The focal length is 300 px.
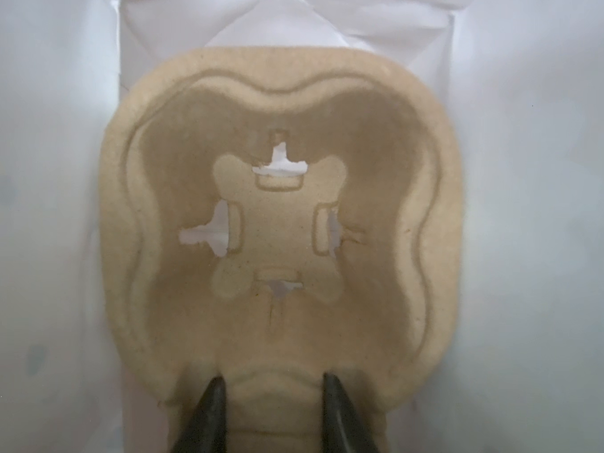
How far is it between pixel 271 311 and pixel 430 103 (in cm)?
8.3

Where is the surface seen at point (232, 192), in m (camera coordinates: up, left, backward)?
(0.014, 0.029, -0.122)

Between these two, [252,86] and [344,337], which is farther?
[344,337]

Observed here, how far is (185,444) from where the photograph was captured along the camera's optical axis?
2.59 inches

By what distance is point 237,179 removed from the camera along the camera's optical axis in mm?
121

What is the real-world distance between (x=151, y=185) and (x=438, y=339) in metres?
0.092

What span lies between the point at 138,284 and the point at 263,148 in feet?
0.192

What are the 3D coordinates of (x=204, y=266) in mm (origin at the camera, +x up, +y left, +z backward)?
(-15, 39, -117)

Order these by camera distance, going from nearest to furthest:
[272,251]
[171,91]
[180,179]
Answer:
[171,91] → [180,179] → [272,251]

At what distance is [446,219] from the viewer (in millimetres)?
88

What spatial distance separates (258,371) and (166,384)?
0.092 feet

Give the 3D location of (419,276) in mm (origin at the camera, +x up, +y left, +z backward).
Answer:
(-13, -33, -89)

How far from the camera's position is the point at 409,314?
0.089 metres

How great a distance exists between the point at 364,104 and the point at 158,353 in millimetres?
94

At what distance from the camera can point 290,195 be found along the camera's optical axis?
0.407 ft

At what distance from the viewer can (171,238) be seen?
0.306ft

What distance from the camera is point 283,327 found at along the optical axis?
0.107 metres

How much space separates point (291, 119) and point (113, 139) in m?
0.050

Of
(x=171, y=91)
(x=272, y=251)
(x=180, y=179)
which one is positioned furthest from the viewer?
(x=272, y=251)

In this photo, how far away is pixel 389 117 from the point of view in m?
0.089

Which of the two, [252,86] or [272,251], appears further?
[272,251]

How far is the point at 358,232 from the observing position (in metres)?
0.109
